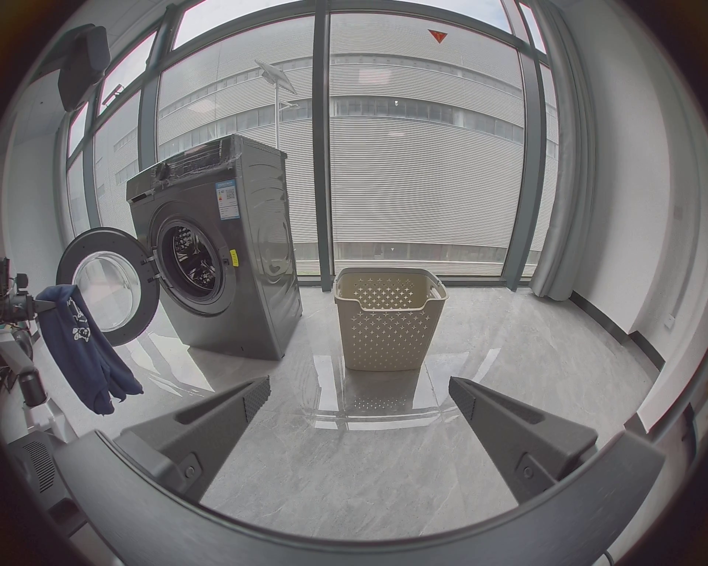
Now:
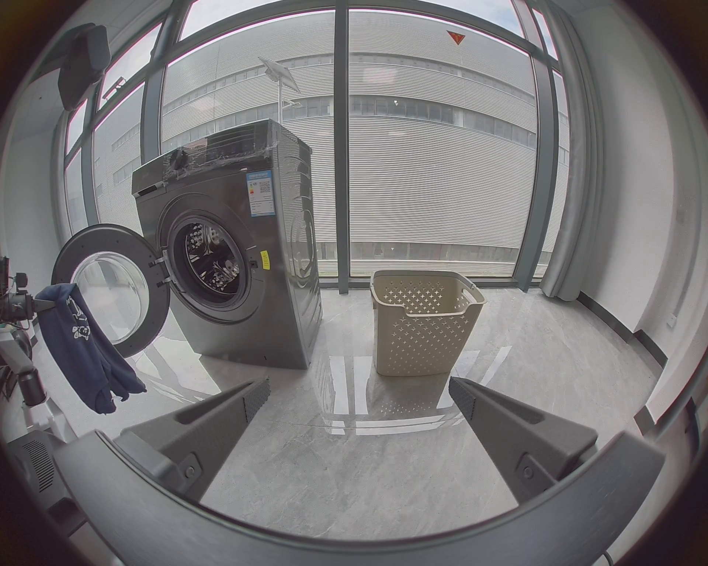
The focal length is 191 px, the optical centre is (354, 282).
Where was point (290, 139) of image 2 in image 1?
[257, 149]
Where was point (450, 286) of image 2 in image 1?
[420, 283]
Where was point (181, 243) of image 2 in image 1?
[169, 243]
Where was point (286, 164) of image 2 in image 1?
[252, 172]
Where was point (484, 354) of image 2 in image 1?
[459, 352]
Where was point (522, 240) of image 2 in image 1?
[510, 238]
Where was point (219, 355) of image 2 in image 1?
[204, 346]
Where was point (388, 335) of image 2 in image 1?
[348, 329]
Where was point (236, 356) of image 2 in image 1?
[218, 347]
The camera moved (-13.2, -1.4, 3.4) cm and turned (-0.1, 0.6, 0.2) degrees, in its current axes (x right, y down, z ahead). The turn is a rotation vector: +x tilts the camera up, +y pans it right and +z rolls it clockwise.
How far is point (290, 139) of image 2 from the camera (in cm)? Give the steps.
Same point in image 1: (257, 149)
Lens distortion: too large to triangulate
Depth by eye ≈ 45.7 cm
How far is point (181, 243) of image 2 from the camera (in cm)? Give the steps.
Same point in image 1: (169, 243)
Lens distortion: too large to triangulate
Depth by eye ≈ 53.1 cm
